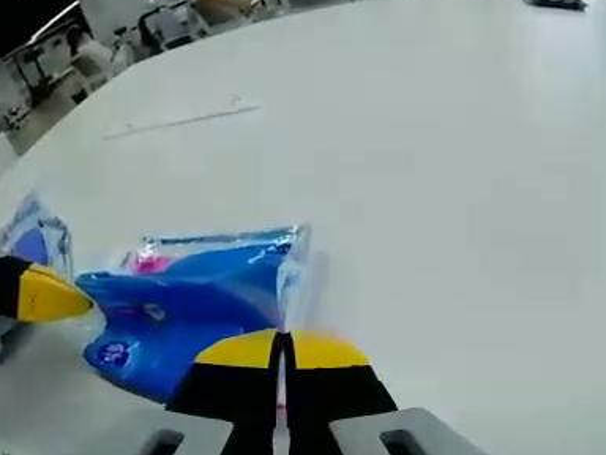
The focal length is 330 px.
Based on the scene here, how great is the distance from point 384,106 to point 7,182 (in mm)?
788

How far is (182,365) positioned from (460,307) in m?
0.14

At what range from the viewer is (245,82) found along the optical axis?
0.46 meters

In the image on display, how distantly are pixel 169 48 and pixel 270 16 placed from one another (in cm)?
122.2

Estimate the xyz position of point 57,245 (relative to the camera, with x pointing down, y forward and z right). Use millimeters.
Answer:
(27, 268, -243)

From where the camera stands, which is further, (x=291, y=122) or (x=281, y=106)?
(x=281, y=106)

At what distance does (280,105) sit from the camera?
0.36 m

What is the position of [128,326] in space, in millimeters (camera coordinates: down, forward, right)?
(63, 175, -103)

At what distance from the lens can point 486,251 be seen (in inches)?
6.54

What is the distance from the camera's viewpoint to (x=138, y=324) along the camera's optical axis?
0.17 meters

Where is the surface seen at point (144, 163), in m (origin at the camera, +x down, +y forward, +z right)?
(-0.072, 0.353, -0.186)

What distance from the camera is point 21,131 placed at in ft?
12.44

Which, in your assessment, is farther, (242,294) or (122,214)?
(122,214)

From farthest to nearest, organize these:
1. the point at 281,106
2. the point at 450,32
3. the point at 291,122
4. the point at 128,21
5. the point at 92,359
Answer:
the point at 128,21 → the point at 450,32 → the point at 281,106 → the point at 291,122 → the point at 92,359

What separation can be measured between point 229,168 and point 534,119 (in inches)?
11.05

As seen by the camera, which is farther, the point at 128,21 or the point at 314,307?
the point at 128,21

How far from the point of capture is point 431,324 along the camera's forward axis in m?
0.15

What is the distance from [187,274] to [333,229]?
0.307 ft

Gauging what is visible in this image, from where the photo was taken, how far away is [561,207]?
0.543ft

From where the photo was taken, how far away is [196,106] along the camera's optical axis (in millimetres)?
440

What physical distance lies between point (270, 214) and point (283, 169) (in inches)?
2.02

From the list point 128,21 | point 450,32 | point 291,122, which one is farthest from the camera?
point 128,21

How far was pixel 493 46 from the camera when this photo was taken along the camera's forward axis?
0.35m
